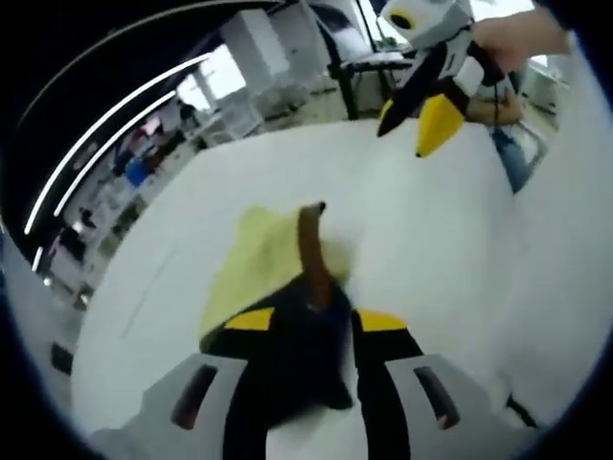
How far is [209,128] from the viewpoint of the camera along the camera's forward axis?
6.958 ft

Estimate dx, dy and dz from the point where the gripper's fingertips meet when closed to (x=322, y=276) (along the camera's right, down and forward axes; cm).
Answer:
(0.9, -0.8, 3.8)

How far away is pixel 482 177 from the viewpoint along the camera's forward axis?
211 millimetres

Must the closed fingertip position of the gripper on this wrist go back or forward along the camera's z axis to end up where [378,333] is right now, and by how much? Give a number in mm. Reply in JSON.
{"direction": "back", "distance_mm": 43}

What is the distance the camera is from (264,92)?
2714mm

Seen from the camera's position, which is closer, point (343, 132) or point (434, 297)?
point (434, 297)

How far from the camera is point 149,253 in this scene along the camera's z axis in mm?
407

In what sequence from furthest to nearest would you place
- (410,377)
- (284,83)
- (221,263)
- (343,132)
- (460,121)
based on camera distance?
1. (284,83)
2. (343,132)
3. (221,263)
4. (460,121)
5. (410,377)

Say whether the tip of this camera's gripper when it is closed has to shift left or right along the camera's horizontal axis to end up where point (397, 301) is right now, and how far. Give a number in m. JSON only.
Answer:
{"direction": "right", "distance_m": 0.079}

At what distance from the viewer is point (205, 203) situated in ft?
1.443

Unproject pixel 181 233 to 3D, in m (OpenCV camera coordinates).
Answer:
(-0.303, 0.019, 0.394)

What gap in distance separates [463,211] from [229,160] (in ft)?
2.054

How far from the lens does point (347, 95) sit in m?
0.603

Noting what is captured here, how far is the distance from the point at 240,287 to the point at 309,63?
494.2 cm

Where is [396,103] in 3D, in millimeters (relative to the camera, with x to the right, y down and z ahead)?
(92, -136, 185)

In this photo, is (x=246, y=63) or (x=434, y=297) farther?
(x=246, y=63)

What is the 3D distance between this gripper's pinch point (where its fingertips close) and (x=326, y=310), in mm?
26

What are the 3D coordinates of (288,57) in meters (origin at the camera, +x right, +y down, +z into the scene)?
(-0.581, -3.846, 3.467)

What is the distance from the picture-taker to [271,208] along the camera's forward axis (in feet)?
1.065

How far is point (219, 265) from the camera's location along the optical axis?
278 mm

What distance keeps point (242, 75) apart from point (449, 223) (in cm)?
461.7

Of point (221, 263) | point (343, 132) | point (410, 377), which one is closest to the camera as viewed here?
point (410, 377)

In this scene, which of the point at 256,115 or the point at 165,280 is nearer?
the point at 165,280

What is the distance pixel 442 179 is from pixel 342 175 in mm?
155

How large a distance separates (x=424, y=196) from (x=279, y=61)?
4.367 metres

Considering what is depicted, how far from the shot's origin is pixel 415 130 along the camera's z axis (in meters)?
0.340

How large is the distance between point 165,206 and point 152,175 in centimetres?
160.6
